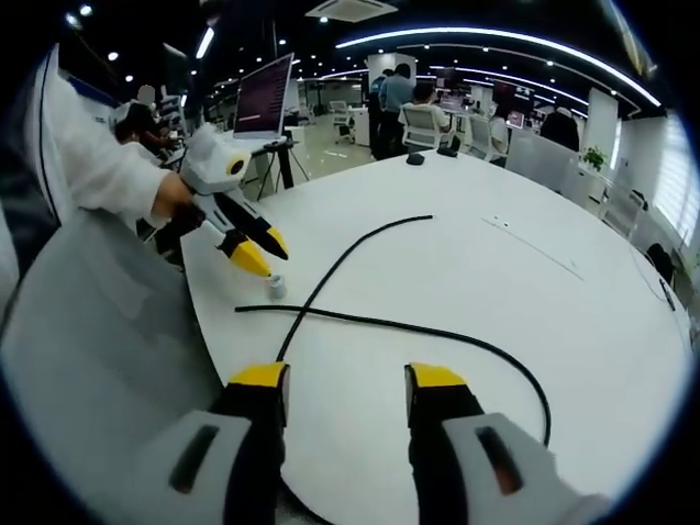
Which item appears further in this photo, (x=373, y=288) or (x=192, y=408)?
(x=373, y=288)

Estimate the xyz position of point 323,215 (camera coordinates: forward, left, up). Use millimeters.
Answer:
(490, 57, 101)

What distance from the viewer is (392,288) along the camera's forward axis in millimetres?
324

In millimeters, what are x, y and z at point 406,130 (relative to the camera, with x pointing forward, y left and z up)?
(2376, -664, 1575)

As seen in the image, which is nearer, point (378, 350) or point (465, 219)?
point (378, 350)

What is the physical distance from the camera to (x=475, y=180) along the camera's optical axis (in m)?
0.671

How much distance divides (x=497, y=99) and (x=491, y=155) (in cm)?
98.5

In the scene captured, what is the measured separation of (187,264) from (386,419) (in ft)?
1.444

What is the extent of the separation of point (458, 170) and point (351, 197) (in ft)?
1.567

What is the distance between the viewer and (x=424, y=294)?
31.0 cm

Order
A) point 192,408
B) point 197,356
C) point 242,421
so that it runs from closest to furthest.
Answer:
point 242,421, point 192,408, point 197,356

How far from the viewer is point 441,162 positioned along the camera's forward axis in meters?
0.827

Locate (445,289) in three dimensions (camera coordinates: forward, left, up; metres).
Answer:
(0.315, -0.139, -0.039)

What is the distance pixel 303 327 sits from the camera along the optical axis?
27.7cm

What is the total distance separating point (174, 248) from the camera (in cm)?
162.8

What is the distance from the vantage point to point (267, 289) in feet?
1.084

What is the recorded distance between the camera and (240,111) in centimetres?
61.0

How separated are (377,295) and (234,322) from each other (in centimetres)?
20.1

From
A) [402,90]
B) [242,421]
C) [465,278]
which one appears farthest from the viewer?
[402,90]

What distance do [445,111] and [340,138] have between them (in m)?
2.452

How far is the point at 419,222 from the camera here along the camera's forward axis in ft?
1.507

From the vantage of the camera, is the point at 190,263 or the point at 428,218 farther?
the point at 428,218

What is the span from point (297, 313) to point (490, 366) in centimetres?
25.4
